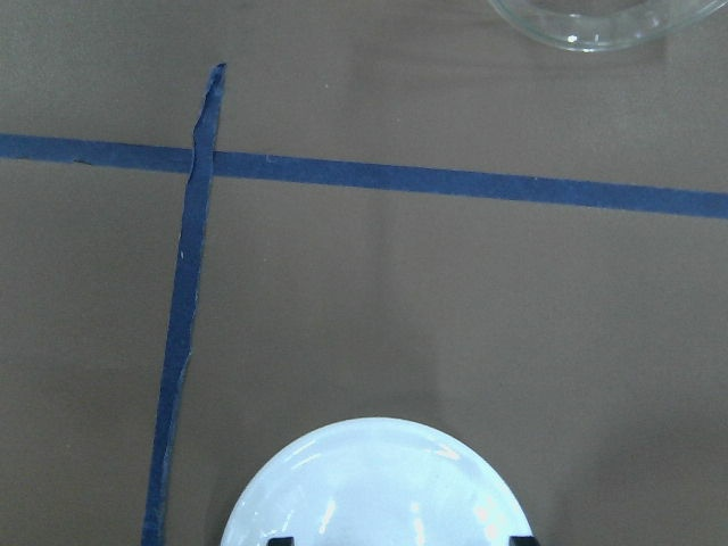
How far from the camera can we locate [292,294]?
199 mm

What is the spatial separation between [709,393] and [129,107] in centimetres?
24.5

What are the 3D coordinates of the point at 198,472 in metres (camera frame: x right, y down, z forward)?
(-0.061, 0.073, 0.194)

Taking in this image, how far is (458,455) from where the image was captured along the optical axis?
189 mm

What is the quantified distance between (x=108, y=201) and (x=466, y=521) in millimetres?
179

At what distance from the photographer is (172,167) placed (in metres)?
0.205

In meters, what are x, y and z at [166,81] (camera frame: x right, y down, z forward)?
(-0.078, -0.076, 0.208)

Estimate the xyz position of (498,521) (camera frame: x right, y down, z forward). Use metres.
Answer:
(0.048, 0.087, 0.186)

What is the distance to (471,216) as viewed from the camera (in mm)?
200

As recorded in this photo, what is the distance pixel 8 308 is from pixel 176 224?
0.236 feet

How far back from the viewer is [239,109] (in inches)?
8.11

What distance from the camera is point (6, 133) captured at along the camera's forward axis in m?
0.208

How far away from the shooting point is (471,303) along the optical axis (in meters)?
0.197

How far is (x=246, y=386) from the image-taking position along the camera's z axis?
196 mm

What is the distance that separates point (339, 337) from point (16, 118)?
15.5cm

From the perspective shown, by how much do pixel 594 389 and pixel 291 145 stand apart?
14.6 cm

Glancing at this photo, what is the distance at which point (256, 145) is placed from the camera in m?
0.205

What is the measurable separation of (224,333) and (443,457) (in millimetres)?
92
